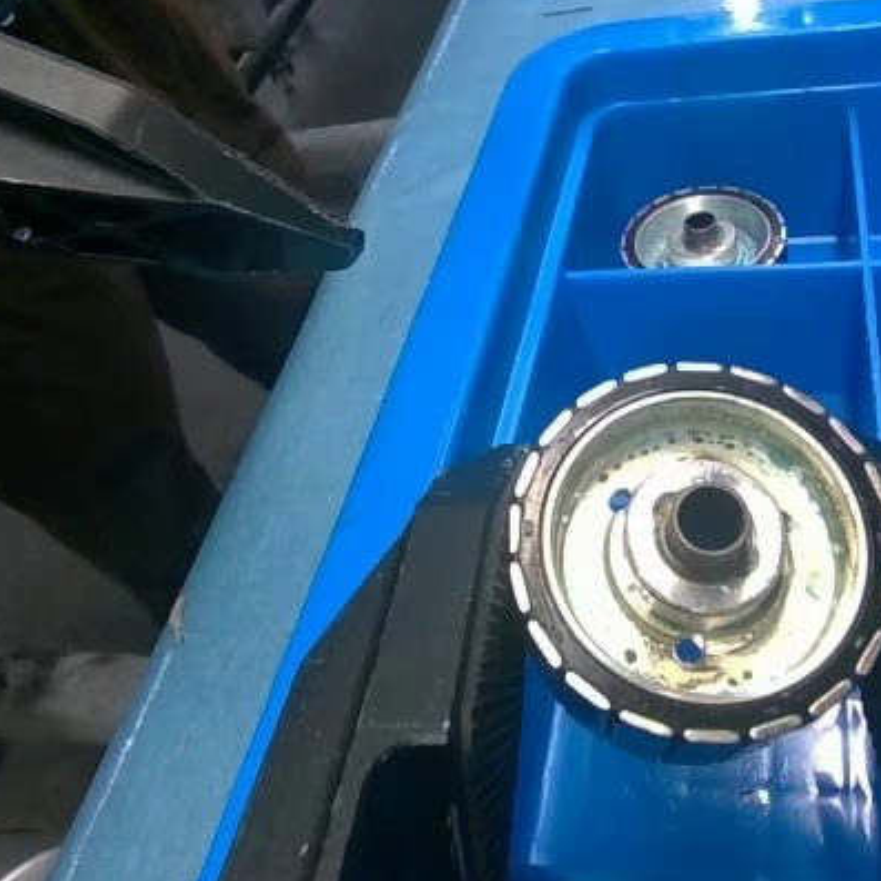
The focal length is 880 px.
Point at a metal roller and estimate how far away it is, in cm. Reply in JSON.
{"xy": [704, 578], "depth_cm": 7.9}
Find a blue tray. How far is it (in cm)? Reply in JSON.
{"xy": [871, 107], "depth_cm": 18.2}
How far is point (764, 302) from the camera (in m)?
0.16
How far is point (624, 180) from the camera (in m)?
0.20
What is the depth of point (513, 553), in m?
0.08
